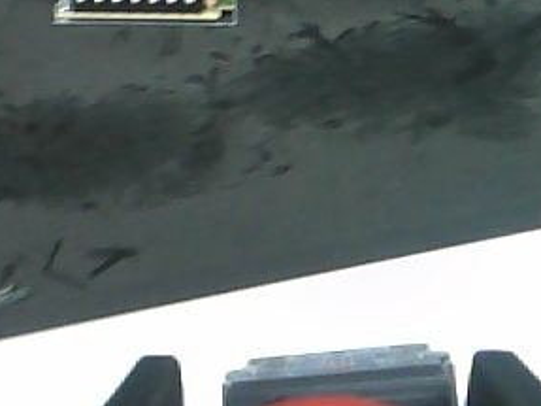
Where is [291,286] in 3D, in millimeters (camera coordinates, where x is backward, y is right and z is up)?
(-331, 7, -29)

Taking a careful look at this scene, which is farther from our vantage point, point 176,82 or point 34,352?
point 176,82

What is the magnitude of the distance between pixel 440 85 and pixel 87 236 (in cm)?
18.4

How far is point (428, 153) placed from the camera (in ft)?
1.359

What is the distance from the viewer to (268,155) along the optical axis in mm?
418

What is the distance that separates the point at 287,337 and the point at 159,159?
0.134 m

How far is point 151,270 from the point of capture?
0.372 metres

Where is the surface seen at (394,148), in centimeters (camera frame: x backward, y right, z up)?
(-41.7, 5.6, 2.5)

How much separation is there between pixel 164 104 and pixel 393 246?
0.459 ft

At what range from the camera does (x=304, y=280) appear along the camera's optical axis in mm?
333

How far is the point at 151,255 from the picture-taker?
0.377 metres

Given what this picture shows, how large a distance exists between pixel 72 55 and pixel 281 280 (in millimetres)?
189

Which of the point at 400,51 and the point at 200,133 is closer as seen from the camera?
the point at 200,133

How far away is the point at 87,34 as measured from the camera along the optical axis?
494 millimetres

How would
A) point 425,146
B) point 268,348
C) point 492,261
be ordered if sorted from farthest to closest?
1. point 425,146
2. point 492,261
3. point 268,348

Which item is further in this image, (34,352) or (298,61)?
(298,61)

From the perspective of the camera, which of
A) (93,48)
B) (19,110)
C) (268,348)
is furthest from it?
(93,48)

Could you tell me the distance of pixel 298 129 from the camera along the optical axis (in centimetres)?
43.1

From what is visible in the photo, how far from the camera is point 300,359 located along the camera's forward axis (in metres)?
0.122

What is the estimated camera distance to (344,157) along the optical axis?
16.33 inches

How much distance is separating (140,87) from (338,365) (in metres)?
0.359

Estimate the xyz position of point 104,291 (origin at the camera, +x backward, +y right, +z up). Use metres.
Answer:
(-0.365, -0.064, -0.034)
